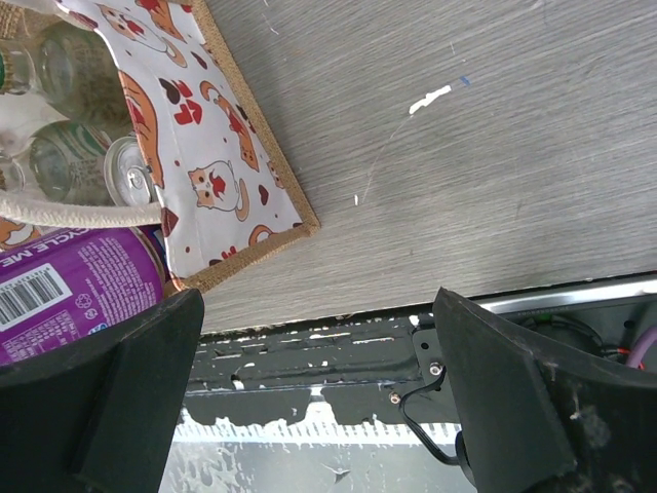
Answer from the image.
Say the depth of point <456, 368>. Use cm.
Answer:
12.6 centimeters
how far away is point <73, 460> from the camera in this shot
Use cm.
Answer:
7.6 centimeters
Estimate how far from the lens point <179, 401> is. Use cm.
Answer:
12.8 centimeters
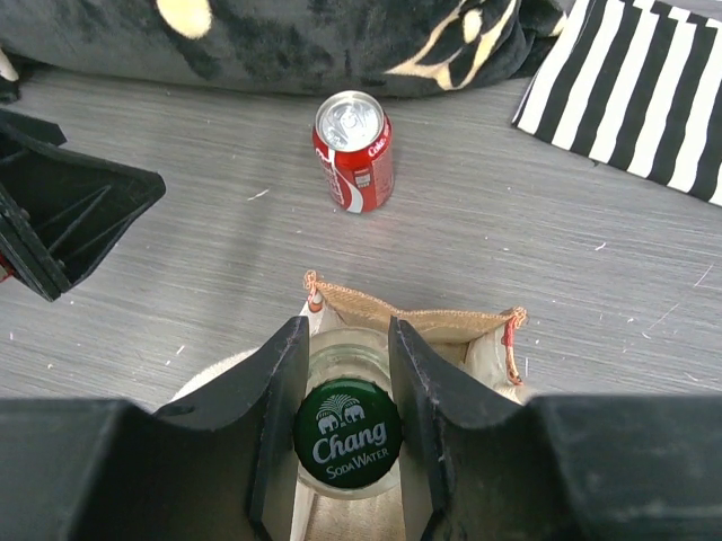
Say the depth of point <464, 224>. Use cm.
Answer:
43.5 centimeters
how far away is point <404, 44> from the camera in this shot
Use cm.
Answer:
36.2 centimeters
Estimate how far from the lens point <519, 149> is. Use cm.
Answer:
45.0 centimeters
